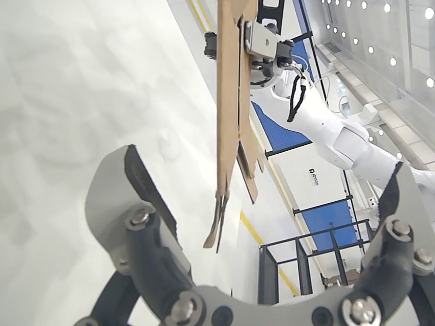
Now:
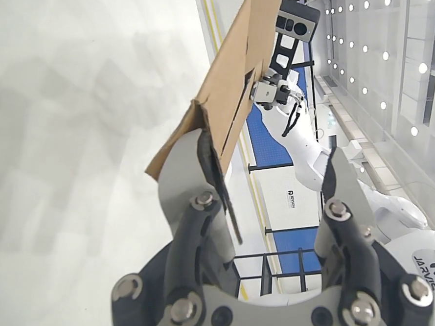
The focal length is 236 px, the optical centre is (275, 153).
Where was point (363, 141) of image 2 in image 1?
[377, 103]
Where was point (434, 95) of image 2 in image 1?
out of view
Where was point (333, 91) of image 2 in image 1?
[337, 57]
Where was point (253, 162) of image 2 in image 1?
[269, 147]
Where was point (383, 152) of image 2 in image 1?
[400, 111]
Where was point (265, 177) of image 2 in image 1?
[284, 160]
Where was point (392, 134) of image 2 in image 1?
[407, 90]
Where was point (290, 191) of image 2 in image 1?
[311, 169]
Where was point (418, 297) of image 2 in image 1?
on the gripper
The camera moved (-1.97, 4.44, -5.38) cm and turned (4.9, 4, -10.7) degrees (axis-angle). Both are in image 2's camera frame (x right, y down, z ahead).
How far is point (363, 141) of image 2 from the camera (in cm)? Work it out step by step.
In image 1: (377, 103)
Lens distortion: small
Without the rotation = (377, 103) rotated by (-4.9, -4, 10.7) degrees = (362, 142)
Parallax in x = 362 − 363 = -1 px, too small to triangulate
Estimated depth ≈ 664.9 cm
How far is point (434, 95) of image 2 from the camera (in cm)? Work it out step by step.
In image 1: out of view, so can't triangulate
Estimated depth ≈ 433.7 cm
